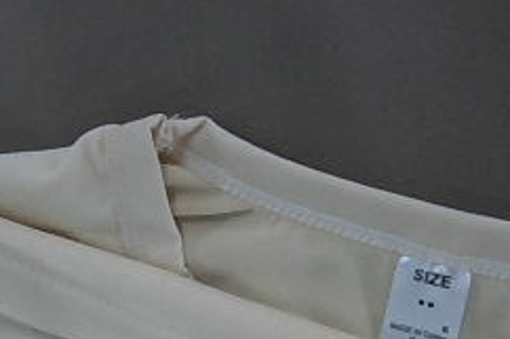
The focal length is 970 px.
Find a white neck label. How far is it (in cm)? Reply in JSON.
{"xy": [426, 308], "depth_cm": 26.6}
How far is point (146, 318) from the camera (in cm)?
29.3
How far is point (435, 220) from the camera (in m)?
0.260
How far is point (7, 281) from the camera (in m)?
0.302
